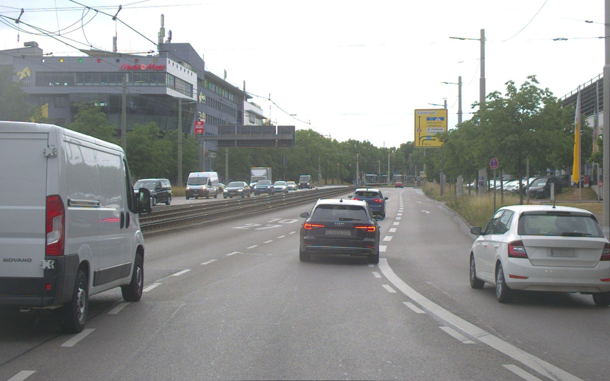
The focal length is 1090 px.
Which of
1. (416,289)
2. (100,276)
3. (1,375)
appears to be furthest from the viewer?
(416,289)

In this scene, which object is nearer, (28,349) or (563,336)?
(28,349)

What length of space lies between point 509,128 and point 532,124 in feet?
3.68

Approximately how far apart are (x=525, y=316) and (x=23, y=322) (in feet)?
24.7

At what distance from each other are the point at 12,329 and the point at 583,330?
709 centimetres

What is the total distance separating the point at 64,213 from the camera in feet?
34.6

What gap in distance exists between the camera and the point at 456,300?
1724 cm

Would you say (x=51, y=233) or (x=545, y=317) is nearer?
(x=51, y=233)

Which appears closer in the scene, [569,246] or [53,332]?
[53,332]

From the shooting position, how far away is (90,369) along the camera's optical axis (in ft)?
32.6

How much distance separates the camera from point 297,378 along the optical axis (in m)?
9.54

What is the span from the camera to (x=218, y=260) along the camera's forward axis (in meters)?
25.2

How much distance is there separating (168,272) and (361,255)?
4118 millimetres

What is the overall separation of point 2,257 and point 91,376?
1628 mm

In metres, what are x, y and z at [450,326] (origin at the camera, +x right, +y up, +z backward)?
(1.83, -1.73, -13.49)

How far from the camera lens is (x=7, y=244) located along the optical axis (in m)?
10.3

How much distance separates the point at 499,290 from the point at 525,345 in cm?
514

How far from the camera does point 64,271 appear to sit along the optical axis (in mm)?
10296

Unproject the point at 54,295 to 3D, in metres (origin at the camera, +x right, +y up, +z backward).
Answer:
(-2.33, -1.01, -10.18)

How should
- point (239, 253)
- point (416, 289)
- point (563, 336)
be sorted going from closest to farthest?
point (563, 336) < point (416, 289) < point (239, 253)

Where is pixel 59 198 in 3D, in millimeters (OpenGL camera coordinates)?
(-2315, -109, -10357)

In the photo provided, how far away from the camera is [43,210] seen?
405 inches

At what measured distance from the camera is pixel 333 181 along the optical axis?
23.0m
